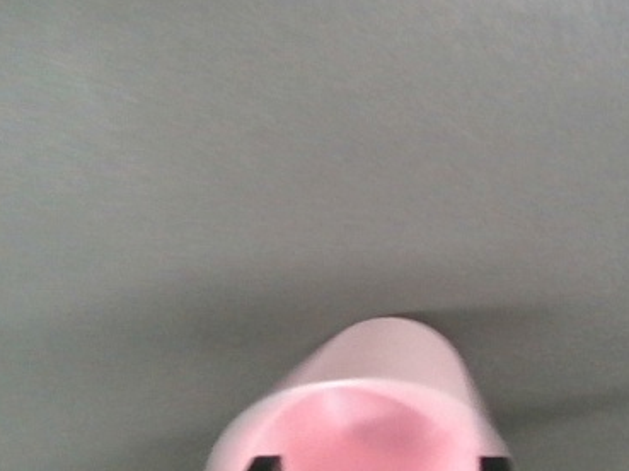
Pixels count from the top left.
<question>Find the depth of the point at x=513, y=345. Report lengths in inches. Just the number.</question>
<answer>9.3</answer>
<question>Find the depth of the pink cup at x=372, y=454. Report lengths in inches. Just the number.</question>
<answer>8.5</answer>
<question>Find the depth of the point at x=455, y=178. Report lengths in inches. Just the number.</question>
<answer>9.1</answer>
